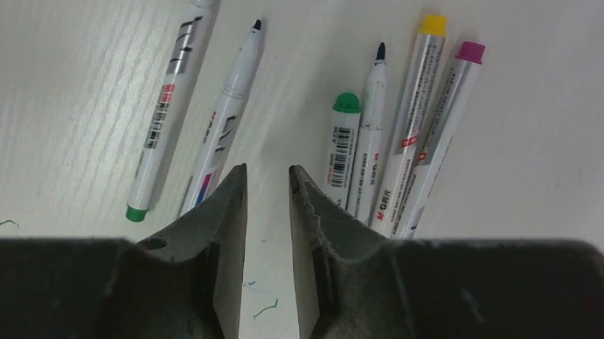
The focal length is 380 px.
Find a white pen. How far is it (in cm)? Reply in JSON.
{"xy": [228, 109], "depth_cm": 16.5}
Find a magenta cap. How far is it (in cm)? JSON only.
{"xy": [470, 54], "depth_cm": 15.3}
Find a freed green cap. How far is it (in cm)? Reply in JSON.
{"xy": [346, 105], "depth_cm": 16.4}
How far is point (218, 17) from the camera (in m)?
0.15
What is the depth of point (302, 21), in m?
0.15
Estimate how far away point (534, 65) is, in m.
0.16
